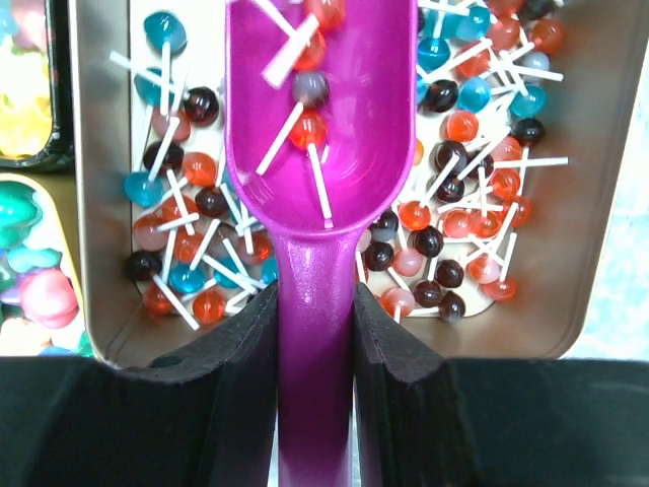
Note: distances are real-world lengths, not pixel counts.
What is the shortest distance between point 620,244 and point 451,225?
11.2cm

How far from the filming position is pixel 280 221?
0.369 feet

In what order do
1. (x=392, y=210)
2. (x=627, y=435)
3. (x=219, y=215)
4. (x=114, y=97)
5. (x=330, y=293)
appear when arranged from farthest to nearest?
1. (x=392, y=210)
2. (x=219, y=215)
3. (x=114, y=97)
4. (x=330, y=293)
5. (x=627, y=435)

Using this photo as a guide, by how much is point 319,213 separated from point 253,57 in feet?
0.174

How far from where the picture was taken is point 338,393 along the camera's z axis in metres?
0.119

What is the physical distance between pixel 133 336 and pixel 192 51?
0.114 m

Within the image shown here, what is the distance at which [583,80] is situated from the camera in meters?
0.162

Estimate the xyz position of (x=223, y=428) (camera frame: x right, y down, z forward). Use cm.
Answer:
(-1.9, 3.2, 6.9)

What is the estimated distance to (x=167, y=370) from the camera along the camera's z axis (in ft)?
0.227

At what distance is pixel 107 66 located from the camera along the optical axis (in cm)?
13.1

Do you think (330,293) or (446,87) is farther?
(446,87)

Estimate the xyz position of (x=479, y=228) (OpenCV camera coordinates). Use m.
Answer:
(0.070, -0.006, 0.190)

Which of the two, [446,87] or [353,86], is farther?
[446,87]

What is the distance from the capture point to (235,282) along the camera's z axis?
0.544ft

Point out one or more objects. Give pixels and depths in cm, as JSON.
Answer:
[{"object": "magenta plastic scoop", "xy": [335, 172], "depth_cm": 14.0}]

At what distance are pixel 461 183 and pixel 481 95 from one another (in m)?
0.038

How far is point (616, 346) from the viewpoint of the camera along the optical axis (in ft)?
0.780

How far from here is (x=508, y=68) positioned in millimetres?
175
